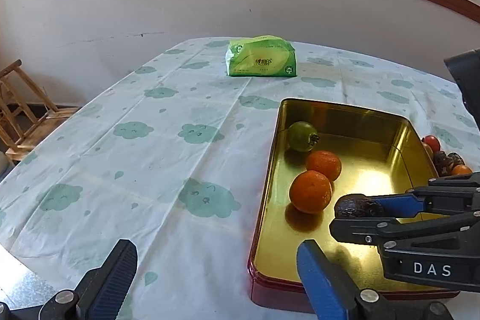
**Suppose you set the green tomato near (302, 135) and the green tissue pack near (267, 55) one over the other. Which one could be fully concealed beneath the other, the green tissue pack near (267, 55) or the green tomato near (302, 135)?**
The green tomato.

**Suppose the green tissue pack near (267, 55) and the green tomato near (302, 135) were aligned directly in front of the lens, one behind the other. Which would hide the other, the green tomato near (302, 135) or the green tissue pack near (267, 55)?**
The green tomato.

